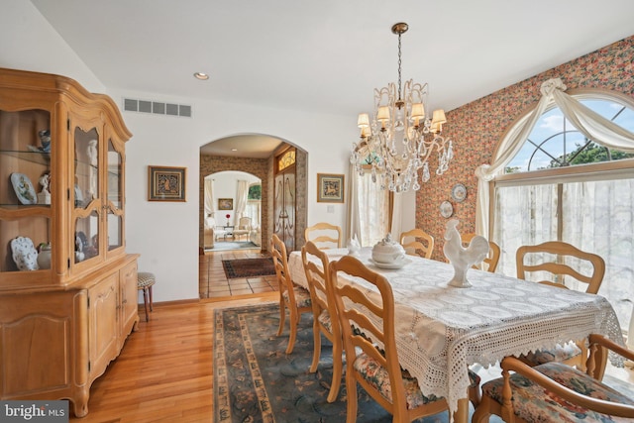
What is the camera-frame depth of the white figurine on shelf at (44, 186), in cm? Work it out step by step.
Opposite edges: (44, 173), (44, 204)
Actual size across the line of sight ≈ 19.0 cm
Apparent size = 204 − 173 = 31 px
Focal length ≈ 270 px
Distance from the camera = focal length × actual size / apparent size = 270 × 19.0 / 31 = 165.5 cm
